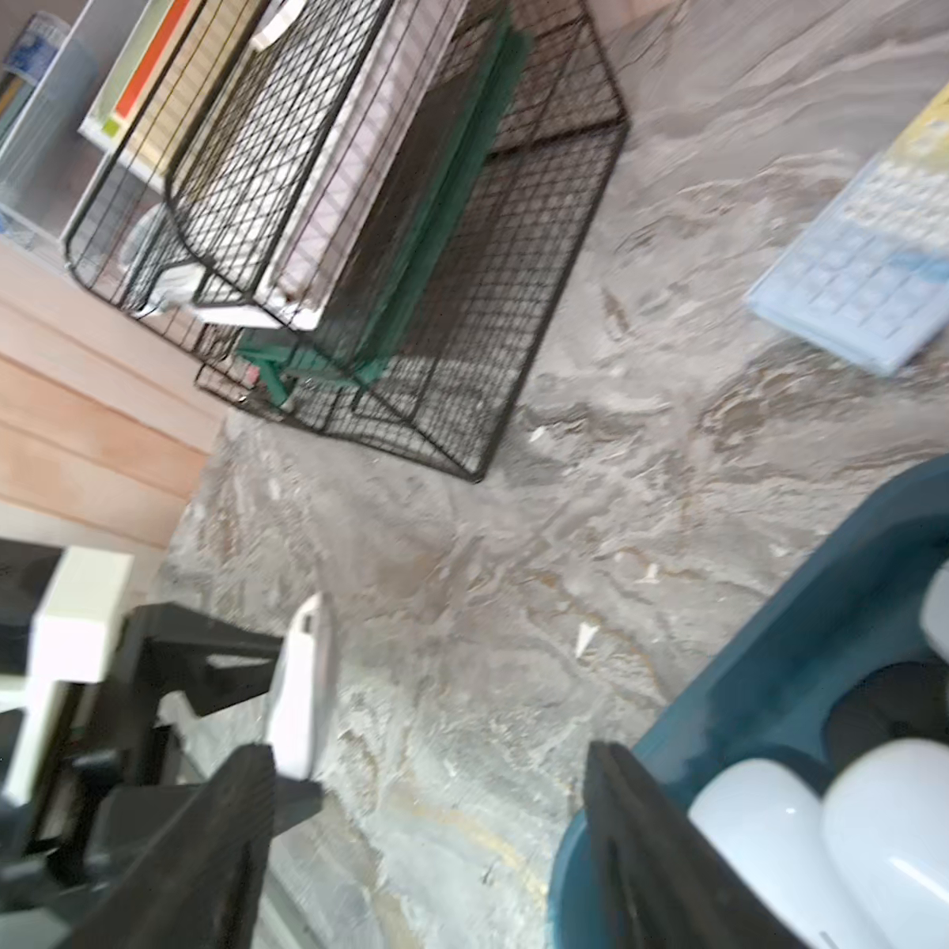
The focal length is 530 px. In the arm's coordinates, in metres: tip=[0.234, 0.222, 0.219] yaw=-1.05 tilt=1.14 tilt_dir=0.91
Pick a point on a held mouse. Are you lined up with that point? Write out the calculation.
Held mouse: pixel (302, 698)
Where the gripper would land, going straight down: (724, 791)
Offset right in the picture ~ -0.110 m
Offset up in the picture ~ 0.027 m
Picture right, in the arm's axes = (cos(yaw), sin(yaw)) = (cos(-1.05), sin(-1.05)) = (0.498, -0.867)
Picture up, in the arm's axes = (-sin(yaw), cos(yaw)) = (0.867, 0.498)
Move = offset right * picture right + offset up * picture up = -0.110 * (0.498, -0.867) + 0.027 * (0.867, 0.498) = (-0.031, 0.109) m
Goal = tip + move = (0.234, 0.222) + (-0.031, 0.109) = (0.203, 0.331) m
Distance to move = sqrt((-0.031)**2 + 0.109**2) = 0.113 m
Lined up (within 0.02 m)? 0.113 >= 0.02, so no
